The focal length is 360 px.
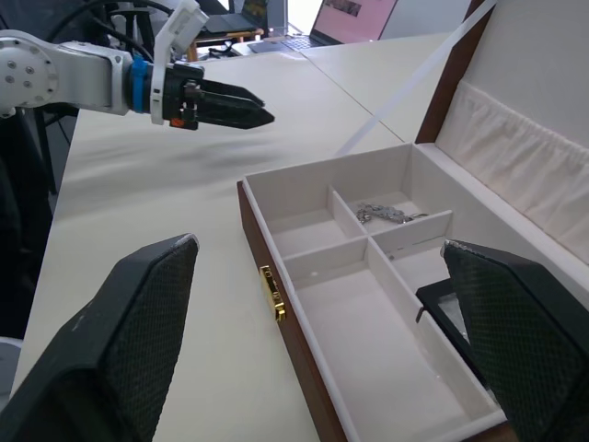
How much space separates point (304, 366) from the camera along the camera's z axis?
195 mm

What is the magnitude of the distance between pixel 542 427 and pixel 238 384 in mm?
185

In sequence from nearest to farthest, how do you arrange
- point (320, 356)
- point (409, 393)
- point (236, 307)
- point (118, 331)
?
1. point (118, 331)
2. point (320, 356)
3. point (409, 393)
4. point (236, 307)

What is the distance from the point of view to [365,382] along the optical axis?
217 millimetres

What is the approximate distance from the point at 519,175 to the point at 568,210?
4.2 cm

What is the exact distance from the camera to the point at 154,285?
71 millimetres

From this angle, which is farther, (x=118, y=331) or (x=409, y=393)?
(x=409, y=393)

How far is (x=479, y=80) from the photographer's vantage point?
29.0 cm

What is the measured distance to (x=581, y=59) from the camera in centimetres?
22.1

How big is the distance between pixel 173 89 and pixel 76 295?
20.1 cm

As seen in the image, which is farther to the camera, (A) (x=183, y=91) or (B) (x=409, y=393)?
(A) (x=183, y=91)

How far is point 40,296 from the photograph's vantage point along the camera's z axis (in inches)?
10.70

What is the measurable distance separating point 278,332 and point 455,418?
0.117 m

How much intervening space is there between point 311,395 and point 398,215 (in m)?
0.185

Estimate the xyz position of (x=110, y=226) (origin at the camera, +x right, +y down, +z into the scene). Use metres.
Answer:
(-0.168, 0.003, 0.330)

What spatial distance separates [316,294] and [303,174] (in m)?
0.102

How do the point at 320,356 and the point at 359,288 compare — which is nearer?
the point at 320,356

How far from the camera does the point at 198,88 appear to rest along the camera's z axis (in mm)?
347

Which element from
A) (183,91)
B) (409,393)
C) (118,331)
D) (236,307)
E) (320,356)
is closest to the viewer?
(118,331)

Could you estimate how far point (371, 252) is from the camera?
0.898 ft

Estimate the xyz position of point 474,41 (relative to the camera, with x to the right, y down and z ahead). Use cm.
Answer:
(14.6, -14.6, 28.5)

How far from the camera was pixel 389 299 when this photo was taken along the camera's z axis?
259 millimetres

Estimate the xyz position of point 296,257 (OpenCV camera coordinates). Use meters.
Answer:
(0.003, 0.025, 0.259)
